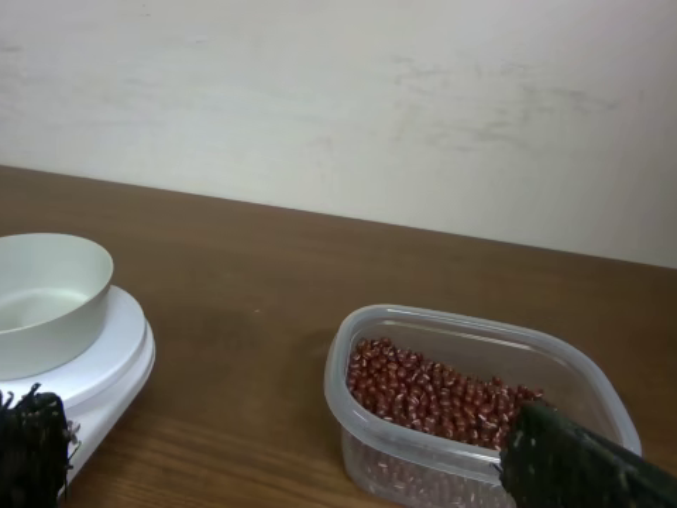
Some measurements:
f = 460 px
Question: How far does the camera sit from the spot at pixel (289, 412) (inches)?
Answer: About 12.6in.

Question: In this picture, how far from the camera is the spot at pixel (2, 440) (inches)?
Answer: About 2.7in.

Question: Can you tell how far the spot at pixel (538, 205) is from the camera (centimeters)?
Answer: About 59.0cm.

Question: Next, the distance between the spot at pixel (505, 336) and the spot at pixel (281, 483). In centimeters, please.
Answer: About 17.2cm.

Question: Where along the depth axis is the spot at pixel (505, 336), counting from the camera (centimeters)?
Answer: About 31.5cm.

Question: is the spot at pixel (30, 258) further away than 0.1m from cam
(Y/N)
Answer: Y.

